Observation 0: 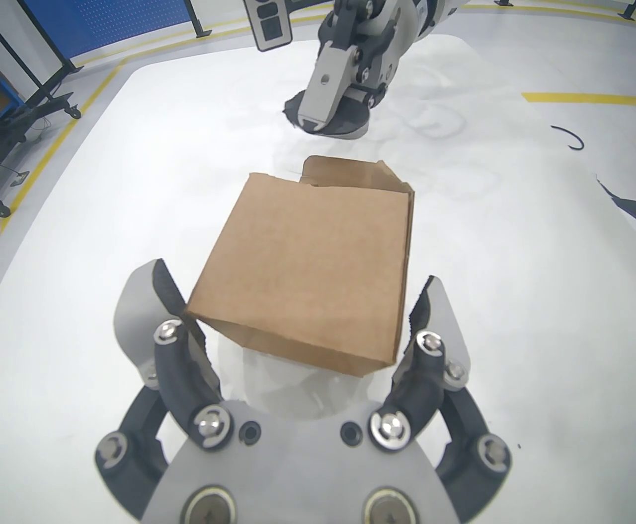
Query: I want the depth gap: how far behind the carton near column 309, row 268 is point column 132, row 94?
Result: 268 millimetres
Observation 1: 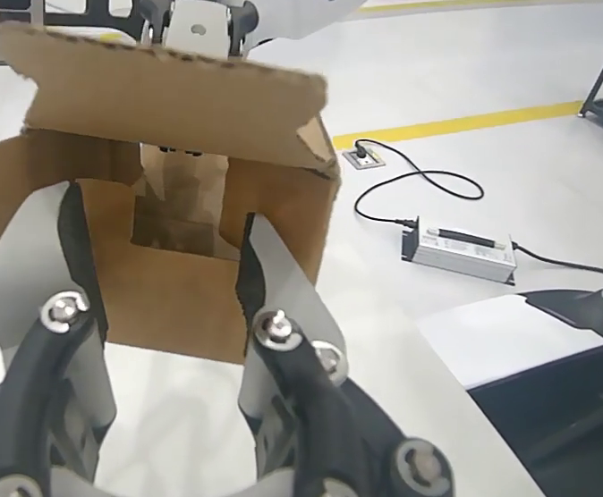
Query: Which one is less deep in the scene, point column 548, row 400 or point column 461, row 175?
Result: point column 548, row 400
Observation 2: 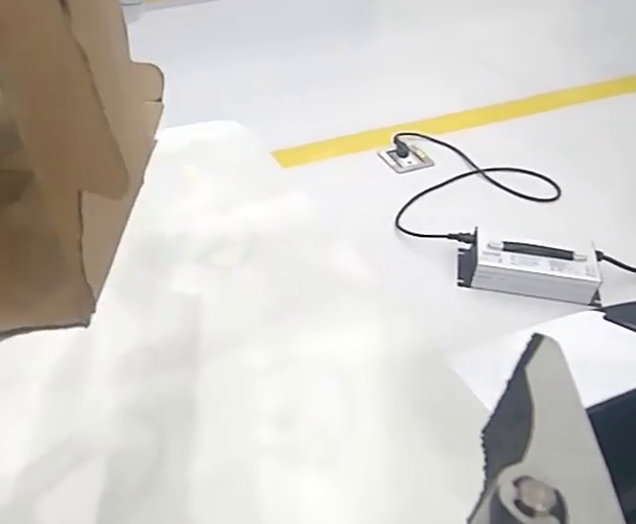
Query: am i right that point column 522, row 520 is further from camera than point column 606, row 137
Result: no
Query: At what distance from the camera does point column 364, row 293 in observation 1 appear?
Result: 424 millimetres
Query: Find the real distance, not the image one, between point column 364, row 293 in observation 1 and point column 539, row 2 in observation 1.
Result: 3980 millimetres
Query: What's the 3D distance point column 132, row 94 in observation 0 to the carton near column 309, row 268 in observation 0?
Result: 478 millimetres
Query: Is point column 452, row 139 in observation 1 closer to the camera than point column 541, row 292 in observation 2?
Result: no
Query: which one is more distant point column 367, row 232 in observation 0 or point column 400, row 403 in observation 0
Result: point column 367, row 232 in observation 0
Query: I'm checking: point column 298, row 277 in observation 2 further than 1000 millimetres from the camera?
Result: no
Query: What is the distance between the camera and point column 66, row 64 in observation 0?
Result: 2259 millimetres
